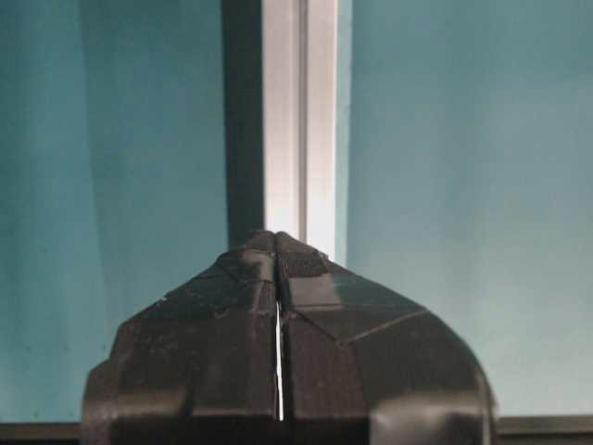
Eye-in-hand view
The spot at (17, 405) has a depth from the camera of 31 centimetres.
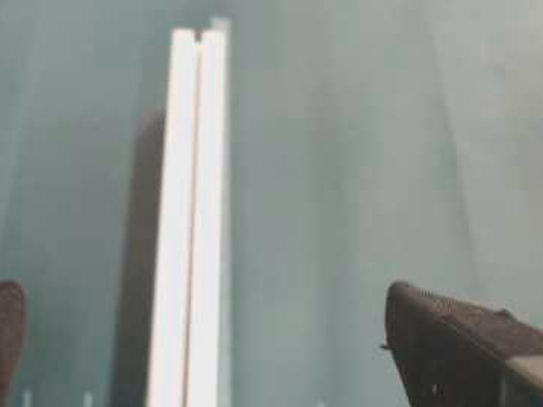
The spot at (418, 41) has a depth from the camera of 68 centimetres.
